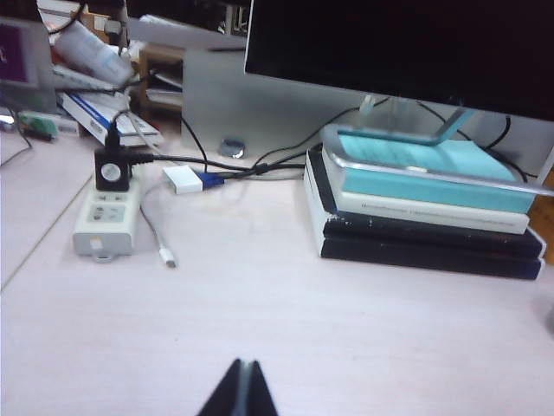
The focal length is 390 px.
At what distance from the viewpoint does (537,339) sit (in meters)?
0.424

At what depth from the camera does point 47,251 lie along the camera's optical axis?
0.415m

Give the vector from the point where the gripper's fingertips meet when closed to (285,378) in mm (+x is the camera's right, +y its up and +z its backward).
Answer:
(10, -104, -236)

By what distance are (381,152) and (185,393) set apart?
39.5 centimetres

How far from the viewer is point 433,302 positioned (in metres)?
0.447

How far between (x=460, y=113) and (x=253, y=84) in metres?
0.323

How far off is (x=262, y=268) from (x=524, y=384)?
10.96 inches

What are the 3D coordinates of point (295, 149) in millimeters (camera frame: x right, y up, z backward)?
(20, 107, -702)

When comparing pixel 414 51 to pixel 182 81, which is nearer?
pixel 414 51

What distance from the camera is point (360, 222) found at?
479 millimetres

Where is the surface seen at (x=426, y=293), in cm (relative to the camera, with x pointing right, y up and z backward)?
(16.5, -9.8, -45.9)

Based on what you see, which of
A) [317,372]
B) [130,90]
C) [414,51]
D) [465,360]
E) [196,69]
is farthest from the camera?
[130,90]

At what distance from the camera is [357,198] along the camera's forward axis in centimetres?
48.5

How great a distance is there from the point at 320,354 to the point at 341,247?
15.2cm

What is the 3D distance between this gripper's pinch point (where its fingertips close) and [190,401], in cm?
24.0

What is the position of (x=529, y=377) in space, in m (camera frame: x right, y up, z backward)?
(0.234, -0.160, -0.375)

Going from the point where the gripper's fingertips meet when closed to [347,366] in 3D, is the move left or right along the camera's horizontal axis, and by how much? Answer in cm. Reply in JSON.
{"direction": "right", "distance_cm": 6.6}

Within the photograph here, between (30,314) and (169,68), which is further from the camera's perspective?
(169,68)

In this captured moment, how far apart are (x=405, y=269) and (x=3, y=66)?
0.667m

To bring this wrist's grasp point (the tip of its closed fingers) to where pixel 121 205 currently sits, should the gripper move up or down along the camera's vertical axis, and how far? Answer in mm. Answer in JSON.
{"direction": "up", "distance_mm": 42}

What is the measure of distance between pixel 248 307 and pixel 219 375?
0.267ft

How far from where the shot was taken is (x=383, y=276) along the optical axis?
1.547 feet

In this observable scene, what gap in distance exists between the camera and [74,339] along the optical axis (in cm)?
32.9

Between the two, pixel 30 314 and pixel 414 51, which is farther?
pixel 414 51

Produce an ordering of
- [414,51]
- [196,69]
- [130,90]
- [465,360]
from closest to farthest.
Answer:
[465,360], [414,51], [196,69], [130,90]

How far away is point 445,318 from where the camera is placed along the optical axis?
42.8 cm

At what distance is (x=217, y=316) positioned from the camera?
1.233 ft
